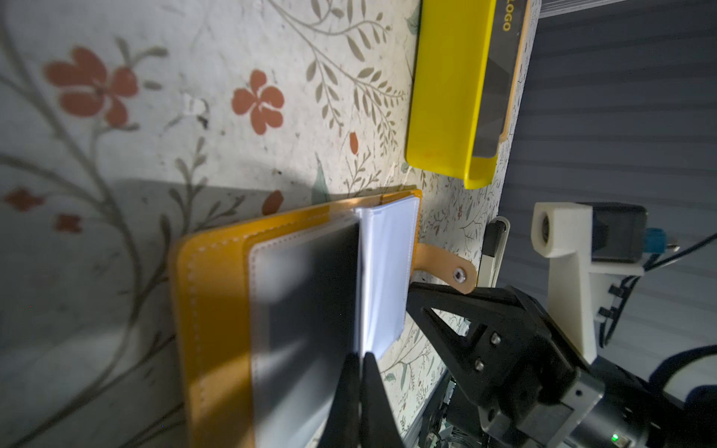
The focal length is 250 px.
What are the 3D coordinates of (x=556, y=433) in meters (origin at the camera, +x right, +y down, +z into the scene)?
(0.109, 0.108, 0.138)

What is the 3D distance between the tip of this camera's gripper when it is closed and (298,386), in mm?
24

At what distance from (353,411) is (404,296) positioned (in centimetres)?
11.0

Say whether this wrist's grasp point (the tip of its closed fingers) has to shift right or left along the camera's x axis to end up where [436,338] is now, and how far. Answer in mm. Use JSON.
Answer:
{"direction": "right", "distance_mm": 58}

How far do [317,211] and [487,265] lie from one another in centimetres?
51.0

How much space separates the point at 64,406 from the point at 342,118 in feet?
0.361

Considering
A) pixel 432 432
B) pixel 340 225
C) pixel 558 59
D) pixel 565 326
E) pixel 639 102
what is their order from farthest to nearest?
1. pixel 558 59
2. pixel 639 102
3. pixel 432 432
4. pixel 565 326
5. pixel 340 225

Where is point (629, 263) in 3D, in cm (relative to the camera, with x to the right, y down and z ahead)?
(15.3, 2.1, 14.2)

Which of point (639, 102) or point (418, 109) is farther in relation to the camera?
point (639, 102)

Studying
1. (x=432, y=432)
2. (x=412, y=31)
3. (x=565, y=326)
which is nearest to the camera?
(x=412, y=31)

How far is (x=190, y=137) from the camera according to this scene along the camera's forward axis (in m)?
0.063

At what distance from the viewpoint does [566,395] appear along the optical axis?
0.133 metres

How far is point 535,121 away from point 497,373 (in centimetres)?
64.6

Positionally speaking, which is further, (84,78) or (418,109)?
(418,109)

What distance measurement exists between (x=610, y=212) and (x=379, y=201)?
0.128m

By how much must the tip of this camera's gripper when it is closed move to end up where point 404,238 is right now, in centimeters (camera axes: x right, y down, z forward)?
(3.0, -4.3, 6.3)

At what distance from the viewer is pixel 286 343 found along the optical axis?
3.48 inches

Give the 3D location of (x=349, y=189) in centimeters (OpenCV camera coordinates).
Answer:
(-0.4, -1.5, 12.0)

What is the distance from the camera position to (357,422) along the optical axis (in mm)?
66

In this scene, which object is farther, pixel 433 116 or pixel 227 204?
pixel 433 116

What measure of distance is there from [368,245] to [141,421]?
92 millimetres

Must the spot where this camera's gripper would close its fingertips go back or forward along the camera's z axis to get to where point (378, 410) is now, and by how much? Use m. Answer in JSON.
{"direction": "back", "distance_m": 0.027}

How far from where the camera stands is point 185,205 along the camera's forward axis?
65 mm

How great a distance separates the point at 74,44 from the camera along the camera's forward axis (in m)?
0.046

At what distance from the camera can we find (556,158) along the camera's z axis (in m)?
0.588

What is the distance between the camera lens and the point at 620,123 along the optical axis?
1.727ft

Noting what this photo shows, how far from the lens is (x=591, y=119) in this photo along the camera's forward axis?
0.553 m
